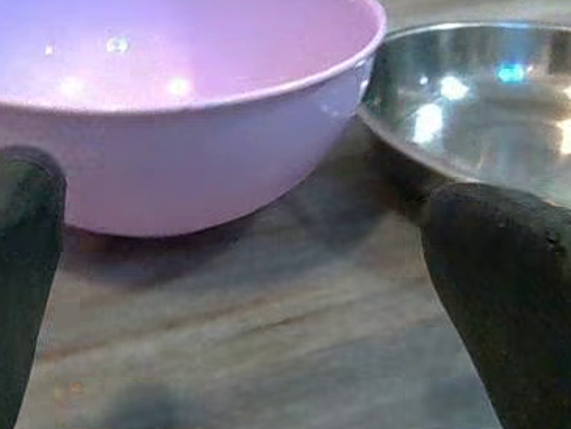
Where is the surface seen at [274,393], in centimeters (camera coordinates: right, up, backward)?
(-0.3, -4.1, -15.1)

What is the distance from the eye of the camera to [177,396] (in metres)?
0.15

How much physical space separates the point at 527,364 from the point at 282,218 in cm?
12.6

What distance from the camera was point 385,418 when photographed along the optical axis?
14.8 centimetres

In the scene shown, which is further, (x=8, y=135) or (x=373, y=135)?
(x=373, y=135)

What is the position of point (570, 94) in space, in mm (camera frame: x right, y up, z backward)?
(114, 49, -266)

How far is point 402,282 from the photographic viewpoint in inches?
7.25

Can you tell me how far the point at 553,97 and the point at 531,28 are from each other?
0.03 meters

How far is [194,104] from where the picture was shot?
0.13m

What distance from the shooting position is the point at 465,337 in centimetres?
10.0

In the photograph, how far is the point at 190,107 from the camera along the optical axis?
0.13 m

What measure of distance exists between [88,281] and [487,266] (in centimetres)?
11.9

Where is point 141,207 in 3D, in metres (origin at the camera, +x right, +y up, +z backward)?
(-0.035, 0.002, -0.152)

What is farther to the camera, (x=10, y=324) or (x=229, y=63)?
(x=229, y=63)

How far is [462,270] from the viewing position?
0.326 feet

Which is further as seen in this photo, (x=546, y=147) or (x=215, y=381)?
(x=546, y=147)

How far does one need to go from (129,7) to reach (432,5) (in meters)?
0.24

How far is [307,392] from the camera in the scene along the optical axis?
15.2 cm

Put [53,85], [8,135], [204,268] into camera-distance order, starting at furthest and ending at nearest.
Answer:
1. [53,85]
2. [204,268]
3. [8,135]

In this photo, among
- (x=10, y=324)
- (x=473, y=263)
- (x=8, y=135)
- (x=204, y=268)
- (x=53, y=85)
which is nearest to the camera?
(x=10, y=324)

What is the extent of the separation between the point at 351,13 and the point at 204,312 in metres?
0.11

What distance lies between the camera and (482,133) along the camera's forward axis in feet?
0.82

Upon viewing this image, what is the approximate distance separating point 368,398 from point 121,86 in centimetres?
14.6
